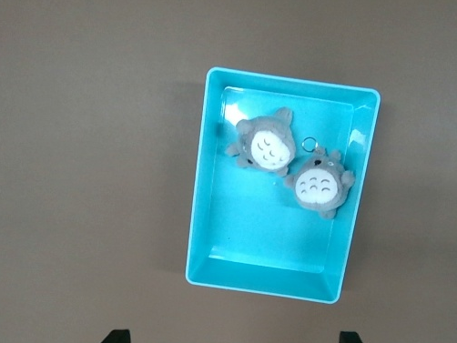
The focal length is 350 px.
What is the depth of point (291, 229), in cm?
63.4
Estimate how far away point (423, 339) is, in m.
0.675
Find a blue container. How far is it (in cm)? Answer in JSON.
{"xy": [263, 281], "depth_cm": 59.0}
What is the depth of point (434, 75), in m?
0.572
